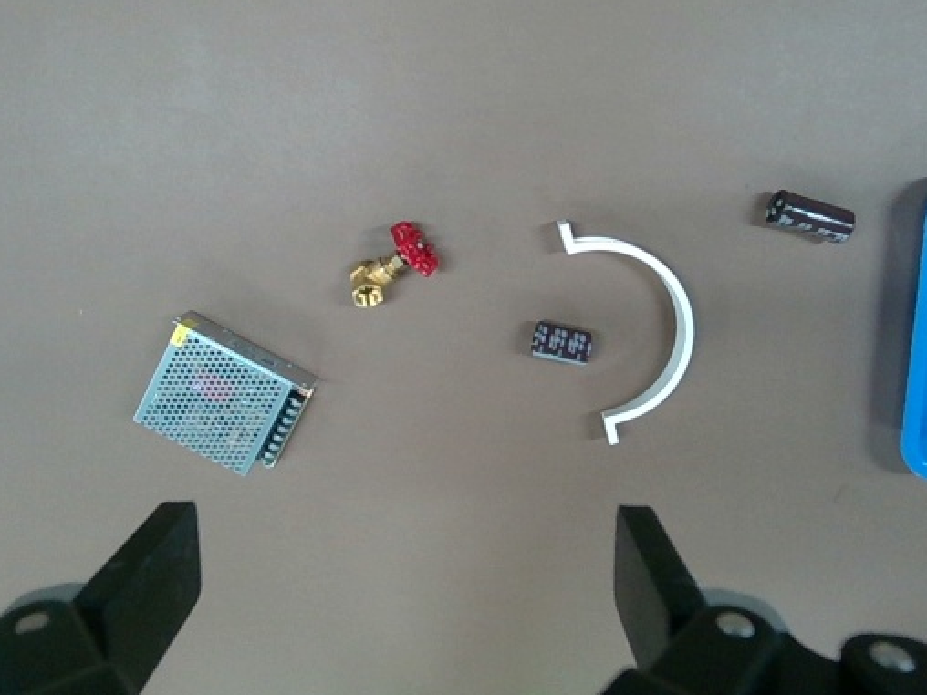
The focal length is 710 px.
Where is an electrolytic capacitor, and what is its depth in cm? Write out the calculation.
Position in the image: (829, 223)
Edge pixels: (768, 203), (853, 231)
Span in the image = √((853 - 768)² + (231 - 203)²) = 89 px
Physical span ≈ 7.1 cm
Distance = focal length · physical span / span in the image = 710 · 7.1 / 89 = 56.6 cm
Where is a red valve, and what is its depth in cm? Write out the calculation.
Position in the image: (415, 250)
Edge pixels: (395, 225), (434, 273)
Span in the image = √((434 - 395)² + (273 - 225)²) = 62 px
Physical span ≈ 5.1 cm
Distance = focal length · physical span / span in the image = 710 · 5.1 / 62 = 58.4 cm
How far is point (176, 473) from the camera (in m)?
0.654
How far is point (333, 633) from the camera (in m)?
0.678
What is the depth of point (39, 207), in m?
0.614
